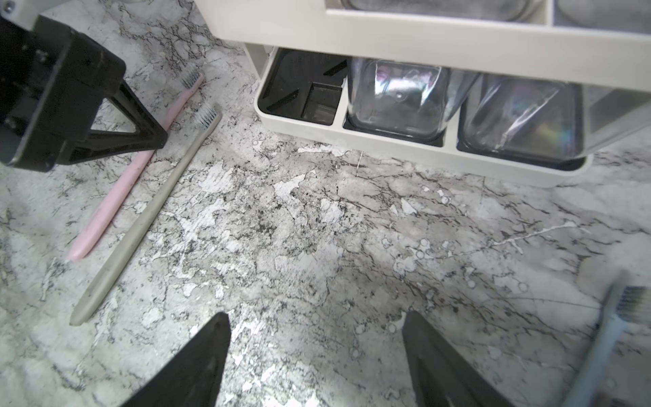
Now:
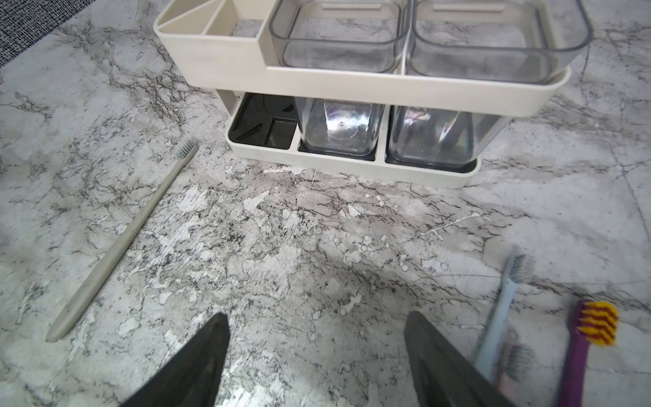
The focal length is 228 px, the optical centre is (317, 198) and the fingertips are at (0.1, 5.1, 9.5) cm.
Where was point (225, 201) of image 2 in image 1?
[253, 183]
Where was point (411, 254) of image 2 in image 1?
[480, 268]
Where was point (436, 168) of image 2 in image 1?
[526, 161]
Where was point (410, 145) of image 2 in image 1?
[494, 129]
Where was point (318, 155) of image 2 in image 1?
[368, 135]
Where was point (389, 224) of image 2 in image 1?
[453, 228]
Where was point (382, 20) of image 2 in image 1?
out of view
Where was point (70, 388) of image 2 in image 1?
[97, 374]
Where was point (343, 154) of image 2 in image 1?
[400, 135]
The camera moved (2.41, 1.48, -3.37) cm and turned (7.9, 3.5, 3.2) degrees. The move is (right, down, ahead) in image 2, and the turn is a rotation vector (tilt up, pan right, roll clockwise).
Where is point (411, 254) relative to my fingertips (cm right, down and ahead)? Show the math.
Same point in image 1: (480, 268)
Lens distortion: small
Corrected for the turn = (480, 268) rotated by (-7.9, -3.5, -3.2) degrees = (472, 291)
Disparity in x = 472 − 411 = 61 px
Pixels from centre = 472 − 317 = 155 px
Depth = (focal length × move right − pixels from centre × move ahead) ÷ disparity = (228 × 2.41 − 155 × (-3.37)) ÷ 61 = (549.48 − (-522.35)) ÷ 61 = 1071.83 ÷ 61 = 17.6 cm
Right of the camera ≈ 7.3 cm
Down from the camera ≈ 4.1 cm
From the fingertips = (right, down, depth) − fingertips = (7.3, 4.1, 17.6) − (0.1, 5.1, 9.5) = (7.2, -1.0, 8.1) cm
If I closed now, would that point be between the fingertips? no
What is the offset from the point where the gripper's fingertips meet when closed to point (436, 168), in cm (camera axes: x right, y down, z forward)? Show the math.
Same point in image 1: (526, 161)
Lens distortion: small
Corrected for the turn = (526, 161) rotated by (-7.9, -3.5, -3.2) degrees = (497, 183)
Disparity in x = 497 − 436 = 61 px
Pixels from centre = 497 − 317 = 180 px
Depth = (focal length × move right − pixels from centre × move ahead) ÷ disparity = (228 × 2.41 − 180 × (-3.37)) ÷ 61 = (549.48 − (-606.6)) ÷ 61 = 1156.08 ÷ 61 = 19.0 cm
Right of the camera ≈ 10.0 cm
Down from the camera ≈ -2.3 cm
From the fingertips = (right, down, depth) − fingertips = (10.0, -2.3, 19.0) − (0.1, 5.1, 9.5) = (9.9, -7.4, 9.5) cm
If I closed now, would that point be between the fingertips? no
